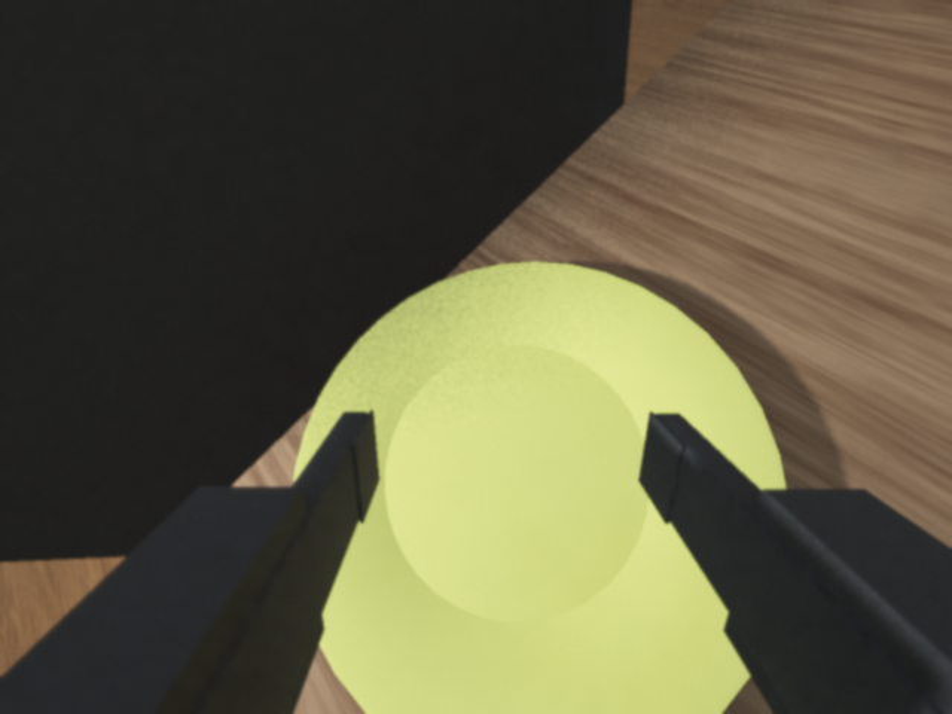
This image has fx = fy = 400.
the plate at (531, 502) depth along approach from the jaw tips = 8.0cm.
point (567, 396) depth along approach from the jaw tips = 11.5cm.
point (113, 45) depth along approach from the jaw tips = 27.4cm.
